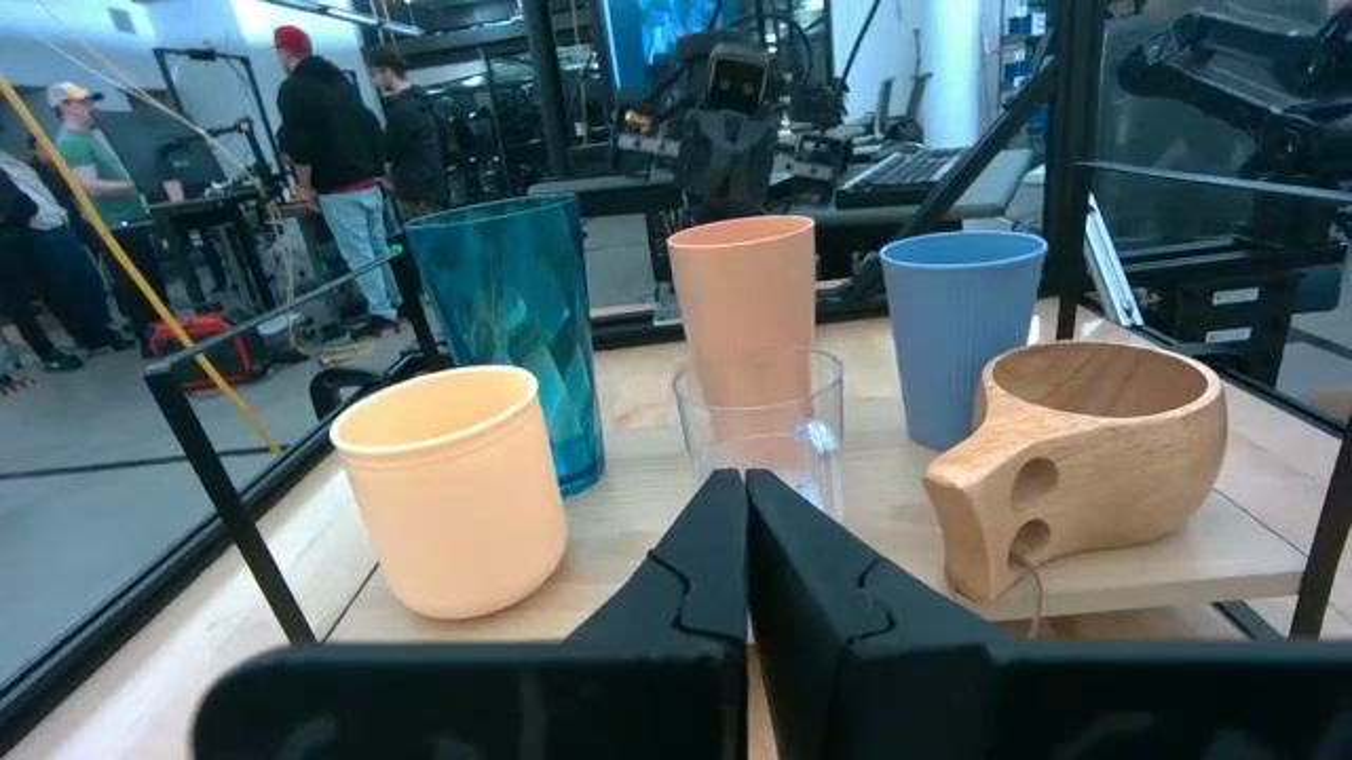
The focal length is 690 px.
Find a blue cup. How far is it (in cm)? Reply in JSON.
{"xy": [964, 275], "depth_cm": 32.3}
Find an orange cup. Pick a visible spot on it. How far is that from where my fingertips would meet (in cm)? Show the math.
Where the fingertips would meet: pixel (744, 506), depth: about 11.0 cm
Orange cup: pixel (438, 442), depth: about 25.6 cm
Ahead = object depth - fingertip depth = 25.6 - 11.0 = 14.6 cm
Right of the fingertips: about -10.1 cm
Down from the fingertips: about 0.2 cm
Distance = sqrt(ahead^2 + right^2 + down^2) = sqrt(14.6^2 + (-10.1)^2 + 0.2^2) = 17.8 cm
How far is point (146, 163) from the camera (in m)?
4.008
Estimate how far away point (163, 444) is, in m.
3.339
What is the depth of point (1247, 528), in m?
0.285
